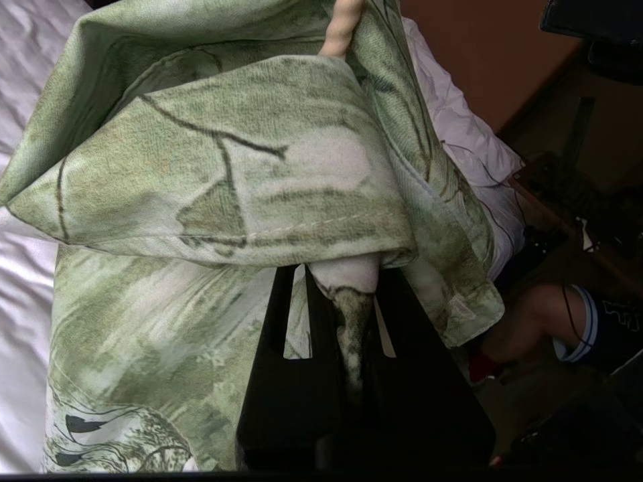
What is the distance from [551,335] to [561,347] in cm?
7.6

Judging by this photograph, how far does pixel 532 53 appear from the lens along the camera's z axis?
249.4 cm

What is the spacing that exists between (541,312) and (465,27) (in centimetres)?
192.7

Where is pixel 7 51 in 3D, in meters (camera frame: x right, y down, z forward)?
(-0.539, -0.325, 0.695)

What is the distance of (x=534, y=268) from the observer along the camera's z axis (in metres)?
1.354

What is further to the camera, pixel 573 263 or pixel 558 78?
pixel 558 78

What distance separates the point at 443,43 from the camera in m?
2.647

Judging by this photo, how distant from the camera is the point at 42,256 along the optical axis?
0.483m

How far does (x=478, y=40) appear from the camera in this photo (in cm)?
256.8

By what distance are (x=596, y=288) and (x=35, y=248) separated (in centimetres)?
140.4

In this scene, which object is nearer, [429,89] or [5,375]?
[5,375]

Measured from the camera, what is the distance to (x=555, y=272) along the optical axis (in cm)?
133.8

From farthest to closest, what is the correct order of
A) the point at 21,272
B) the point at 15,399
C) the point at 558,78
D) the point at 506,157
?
the point at 558,78 > the point at 506,157 > the point at 21,272 > the point at 15,399

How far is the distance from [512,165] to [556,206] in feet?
1.677

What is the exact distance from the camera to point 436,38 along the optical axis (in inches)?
104.59

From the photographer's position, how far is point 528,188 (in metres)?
1.074

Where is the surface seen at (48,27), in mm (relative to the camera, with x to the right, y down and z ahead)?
(-537, -422, 805)
